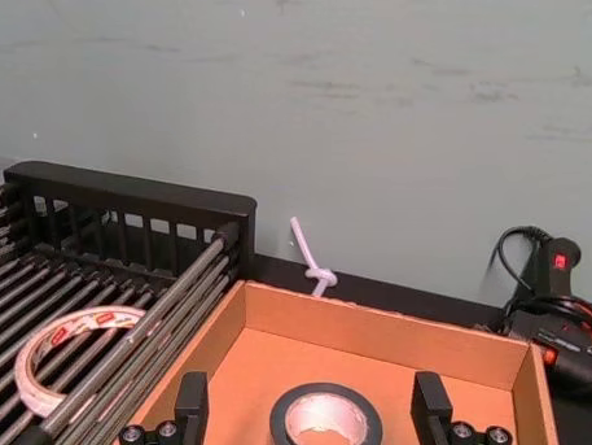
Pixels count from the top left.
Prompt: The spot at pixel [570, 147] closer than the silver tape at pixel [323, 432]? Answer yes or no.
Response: No.

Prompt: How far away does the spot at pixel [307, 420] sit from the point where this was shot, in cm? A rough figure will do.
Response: 29 cm.

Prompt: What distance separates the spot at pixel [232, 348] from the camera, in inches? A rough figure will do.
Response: 14 in.

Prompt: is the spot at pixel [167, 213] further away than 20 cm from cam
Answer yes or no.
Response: Yes.

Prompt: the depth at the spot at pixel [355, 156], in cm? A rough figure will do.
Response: 42 cm.

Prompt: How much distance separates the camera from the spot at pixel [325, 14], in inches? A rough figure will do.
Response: 15 in.

